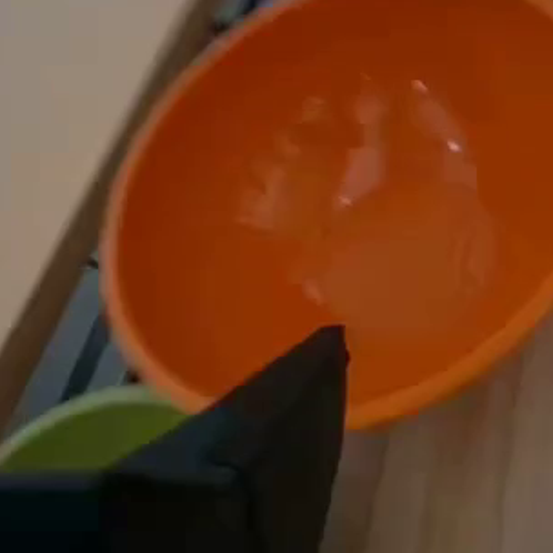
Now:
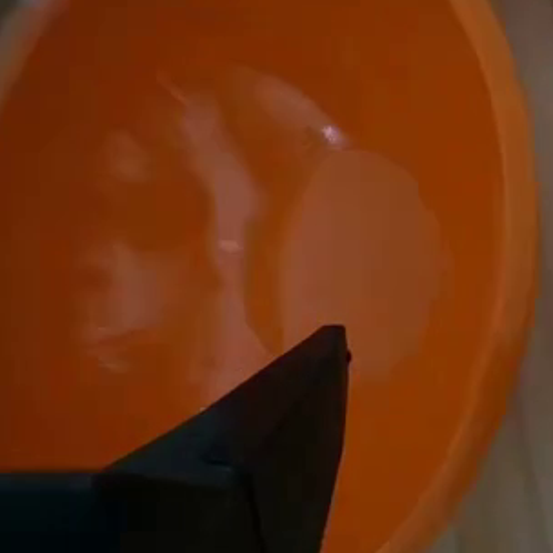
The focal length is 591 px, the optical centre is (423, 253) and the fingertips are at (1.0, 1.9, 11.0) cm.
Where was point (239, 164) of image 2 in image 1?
[383, 150]
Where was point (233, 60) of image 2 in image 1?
[413, 76]
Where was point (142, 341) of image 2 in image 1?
[267, 237]
